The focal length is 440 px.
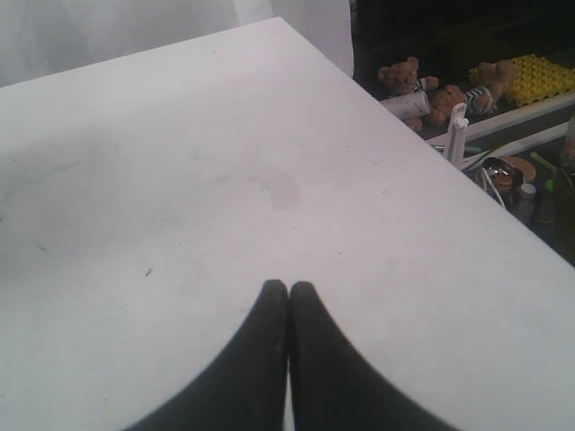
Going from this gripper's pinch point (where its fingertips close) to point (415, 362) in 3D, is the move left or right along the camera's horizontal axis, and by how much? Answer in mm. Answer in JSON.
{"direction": "right", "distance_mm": 74}

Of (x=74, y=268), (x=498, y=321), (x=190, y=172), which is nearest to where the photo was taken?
(x=498, y=321)

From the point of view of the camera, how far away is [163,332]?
29.1 centimetres

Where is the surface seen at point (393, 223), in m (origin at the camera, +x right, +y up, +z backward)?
(0.083, -0.020, -0.339)

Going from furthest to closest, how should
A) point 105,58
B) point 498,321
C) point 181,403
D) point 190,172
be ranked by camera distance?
point 105,58
point 190,172
point 498,321
point 181,403

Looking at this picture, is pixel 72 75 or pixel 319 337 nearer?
pixel 319 337

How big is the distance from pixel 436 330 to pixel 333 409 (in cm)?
22.5

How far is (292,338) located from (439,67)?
6.590ft

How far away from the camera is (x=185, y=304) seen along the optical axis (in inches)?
12.03

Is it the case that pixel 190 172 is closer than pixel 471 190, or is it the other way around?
pixel 471 190

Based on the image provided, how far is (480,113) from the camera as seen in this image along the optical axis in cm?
167.5

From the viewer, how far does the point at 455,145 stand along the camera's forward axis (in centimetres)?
119.4

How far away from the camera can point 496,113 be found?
168.8cm

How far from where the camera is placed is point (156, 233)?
0.364 m

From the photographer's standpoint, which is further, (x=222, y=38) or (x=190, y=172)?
(x=222, y=38)

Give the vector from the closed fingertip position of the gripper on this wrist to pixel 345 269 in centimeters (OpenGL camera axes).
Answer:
(4.2, -1.9, -19.1)

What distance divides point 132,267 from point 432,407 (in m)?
0.227

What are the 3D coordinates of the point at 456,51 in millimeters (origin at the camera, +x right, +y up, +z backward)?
(765, 651, -2002)

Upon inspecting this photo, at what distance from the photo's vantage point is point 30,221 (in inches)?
15.61

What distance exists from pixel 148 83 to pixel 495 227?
1.503 feet

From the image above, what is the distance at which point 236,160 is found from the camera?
429 millimetres

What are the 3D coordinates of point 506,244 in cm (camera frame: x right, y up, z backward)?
(15.3, -3.3, -31.0)

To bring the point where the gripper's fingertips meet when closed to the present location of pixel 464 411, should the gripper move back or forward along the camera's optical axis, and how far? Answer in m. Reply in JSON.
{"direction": "forward", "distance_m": 0.111}

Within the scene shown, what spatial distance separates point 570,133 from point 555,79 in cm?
55.2

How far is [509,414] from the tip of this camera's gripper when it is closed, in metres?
0.176

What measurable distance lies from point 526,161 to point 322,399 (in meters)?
1.553

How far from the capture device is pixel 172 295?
0.312 meters
